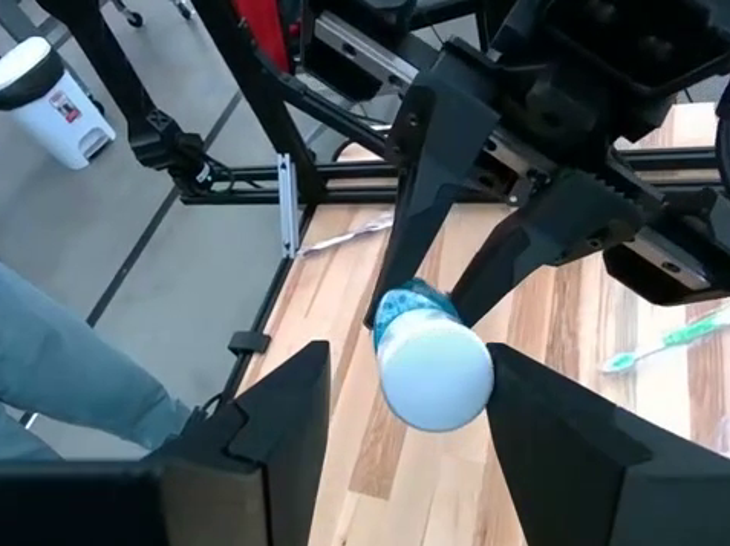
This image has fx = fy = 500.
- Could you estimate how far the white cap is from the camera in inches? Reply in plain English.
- Along the camera's viewing axis, the white cap is 3.8 inches out.
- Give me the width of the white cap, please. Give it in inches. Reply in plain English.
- Side to side, the width of the white cap is about 0.9 inches.
